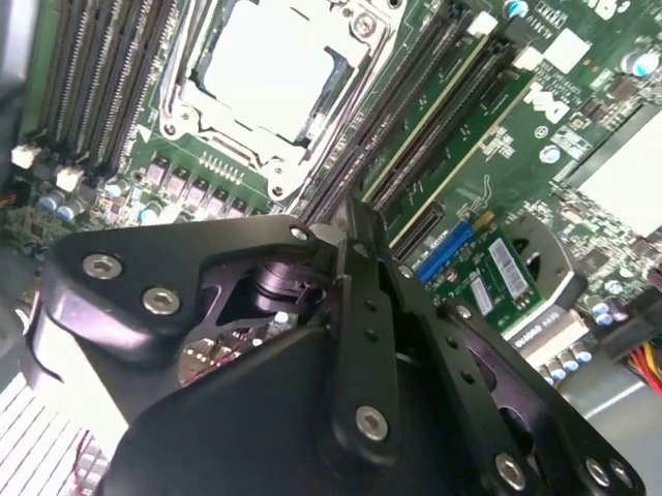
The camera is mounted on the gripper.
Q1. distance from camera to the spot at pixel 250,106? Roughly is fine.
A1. 17 centimeters.

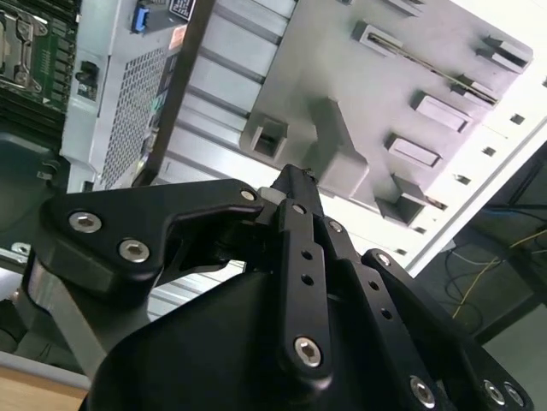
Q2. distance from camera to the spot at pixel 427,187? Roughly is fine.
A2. 38 centimeters.

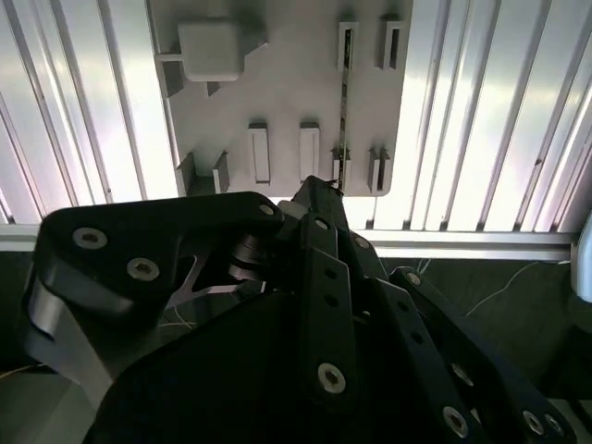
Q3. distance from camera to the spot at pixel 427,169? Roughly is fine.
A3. 36 centimeters.

